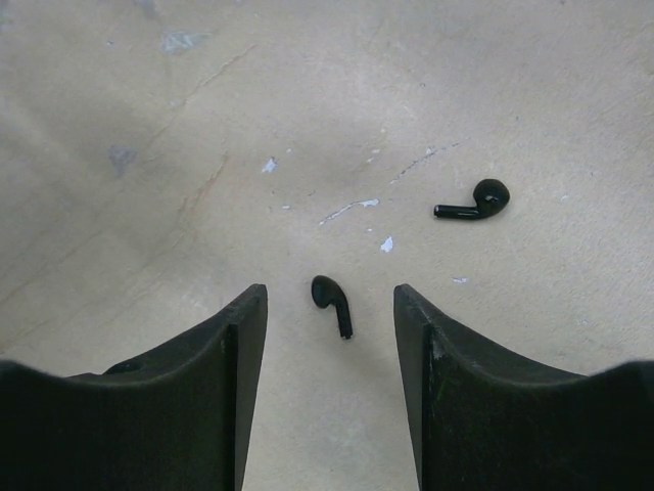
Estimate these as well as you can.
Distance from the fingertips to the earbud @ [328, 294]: 41 millimetres.
